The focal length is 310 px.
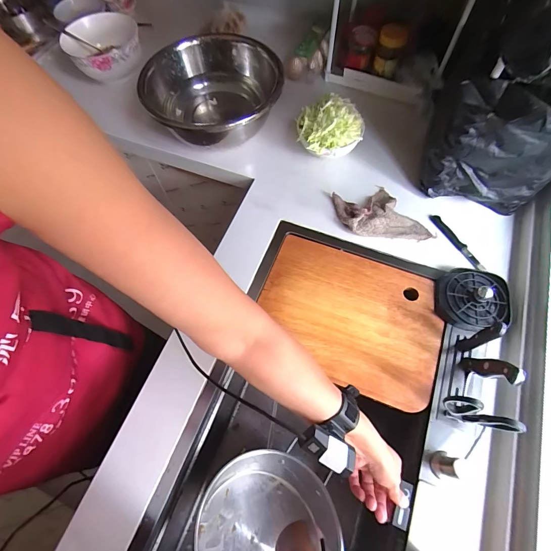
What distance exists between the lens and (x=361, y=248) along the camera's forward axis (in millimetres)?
666

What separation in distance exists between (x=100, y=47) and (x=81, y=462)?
3.321ft

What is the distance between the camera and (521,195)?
627 millimetres

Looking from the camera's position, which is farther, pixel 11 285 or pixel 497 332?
pixel 497 332

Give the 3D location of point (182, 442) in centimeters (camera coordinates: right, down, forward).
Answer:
(-15.8, 28.4, 53.6)

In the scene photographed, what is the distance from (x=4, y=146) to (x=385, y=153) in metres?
0.814

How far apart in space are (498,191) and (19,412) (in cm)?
87.8

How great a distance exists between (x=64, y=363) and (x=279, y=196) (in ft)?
1.693

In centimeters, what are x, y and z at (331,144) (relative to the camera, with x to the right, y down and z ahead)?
(12.4, -28.7, 69.1)

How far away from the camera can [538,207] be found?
640 millimetres

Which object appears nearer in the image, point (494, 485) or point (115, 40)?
point (494, 485)

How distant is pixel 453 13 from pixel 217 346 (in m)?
0.865

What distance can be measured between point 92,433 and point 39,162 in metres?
0.636

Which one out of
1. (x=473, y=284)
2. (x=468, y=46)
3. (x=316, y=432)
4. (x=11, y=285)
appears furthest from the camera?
(x=468, y=46)

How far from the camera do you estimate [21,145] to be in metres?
0.153

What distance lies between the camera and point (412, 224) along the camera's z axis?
676mm

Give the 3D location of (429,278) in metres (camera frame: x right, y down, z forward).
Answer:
(0.309, 0.007, 0.630)

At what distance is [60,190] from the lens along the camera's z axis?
17.3 cm

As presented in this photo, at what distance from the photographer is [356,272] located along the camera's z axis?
2.128 feet

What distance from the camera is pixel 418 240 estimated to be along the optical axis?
0.661m

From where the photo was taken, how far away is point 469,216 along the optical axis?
0.691 meters

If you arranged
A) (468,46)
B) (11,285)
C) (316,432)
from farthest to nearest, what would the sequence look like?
1. (468,46)
2. (316,432)
3. (11,285)

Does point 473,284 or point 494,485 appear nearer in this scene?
point 494,485
